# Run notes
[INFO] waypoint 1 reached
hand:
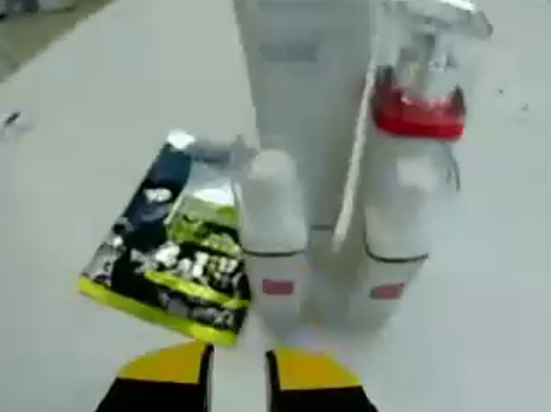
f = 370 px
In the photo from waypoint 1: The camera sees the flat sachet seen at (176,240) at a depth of 9.6 inches.
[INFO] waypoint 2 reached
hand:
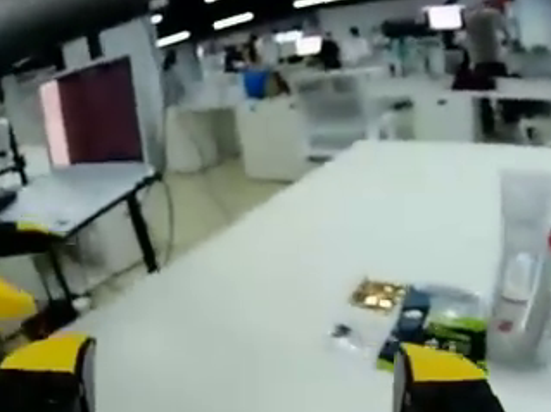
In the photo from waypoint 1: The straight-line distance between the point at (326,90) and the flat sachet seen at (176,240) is 6.0 inches.
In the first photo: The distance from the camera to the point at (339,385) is 3.5 inches.
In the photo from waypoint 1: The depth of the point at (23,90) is 16.2 inches.
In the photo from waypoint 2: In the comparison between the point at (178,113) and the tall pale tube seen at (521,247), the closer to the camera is the tall pale tube seen at (521,247).
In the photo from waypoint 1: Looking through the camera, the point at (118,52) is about 17.5 inches away.
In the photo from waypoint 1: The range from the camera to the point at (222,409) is 7.0 inches.
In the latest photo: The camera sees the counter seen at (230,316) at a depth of 18.5 inches.
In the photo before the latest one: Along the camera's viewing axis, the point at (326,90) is 5.5 inches out.
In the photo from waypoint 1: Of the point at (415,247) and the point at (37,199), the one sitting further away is the point at (37,199).
